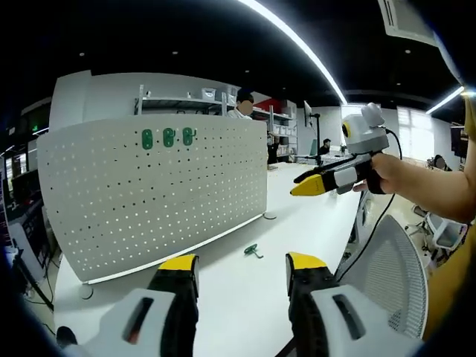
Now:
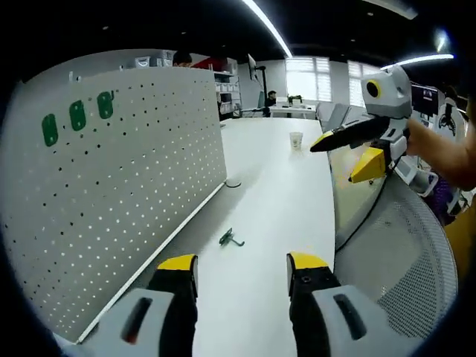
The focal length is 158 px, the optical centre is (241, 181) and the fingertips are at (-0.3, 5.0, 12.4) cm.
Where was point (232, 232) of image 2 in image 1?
[256, 247]
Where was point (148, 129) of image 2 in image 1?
[213, 159]
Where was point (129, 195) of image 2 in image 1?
[182, 202]
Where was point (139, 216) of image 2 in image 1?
[184, 218]
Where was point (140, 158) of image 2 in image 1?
[204, 178]
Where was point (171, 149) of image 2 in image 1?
[227, 177]
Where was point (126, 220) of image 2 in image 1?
[173, 218]
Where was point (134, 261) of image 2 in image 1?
[161, 252]
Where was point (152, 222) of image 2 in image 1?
[191, 227]
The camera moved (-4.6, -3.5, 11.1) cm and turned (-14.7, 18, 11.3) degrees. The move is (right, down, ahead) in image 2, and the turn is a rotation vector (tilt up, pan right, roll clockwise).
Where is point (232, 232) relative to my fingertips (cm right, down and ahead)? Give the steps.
Match in image 1: (256, 247)
Lens distortion: too large to triangulate
Estimated depth ≈ 34.3 cm
Right of the camera ≈ -2.0 cm
Down from the camera ≈ 11.4 cm
Offset = (right, down, depth) − fingertips = (-2.0, 11.4, 34.3) − (-0.3, 5.0, 12.4) = (-1.7, 6.4, 21.9) cm
Between the fingers? no
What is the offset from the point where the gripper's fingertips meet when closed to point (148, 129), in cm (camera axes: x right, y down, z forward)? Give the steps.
Match in image 1: (213, 159)
Lens distortion: too large to triangulate
Estimated depth ≈ 24.1 cm
Right of the camera ≈ -17.0 cm
Down from the camera ≈ -9.7 cm
Offset = (right, down, depth) − fingertips = (-17.0, -9.7, 24.1) − (-0.3, 5.0, 12.4) = (-16.7, -14.7, 11.7) cm
Between the fingers? no
